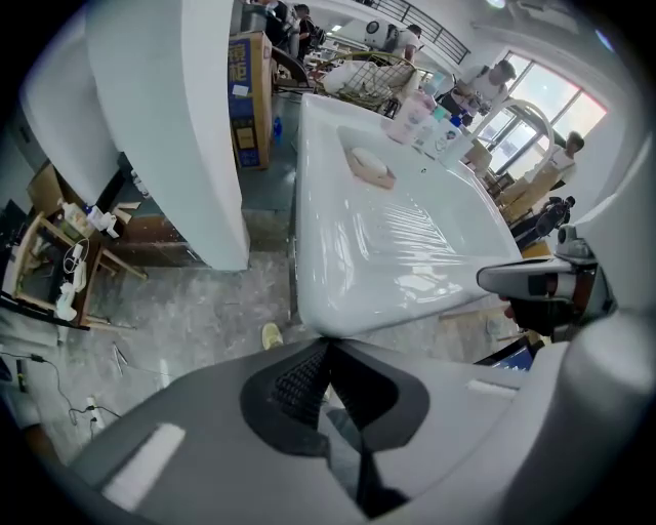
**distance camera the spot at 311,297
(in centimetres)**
10.3cm

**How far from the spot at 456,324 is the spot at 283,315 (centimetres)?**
154.0cm

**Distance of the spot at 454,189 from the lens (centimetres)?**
42.7cm

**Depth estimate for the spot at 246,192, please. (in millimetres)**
705mm

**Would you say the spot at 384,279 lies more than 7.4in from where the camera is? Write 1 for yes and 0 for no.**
0

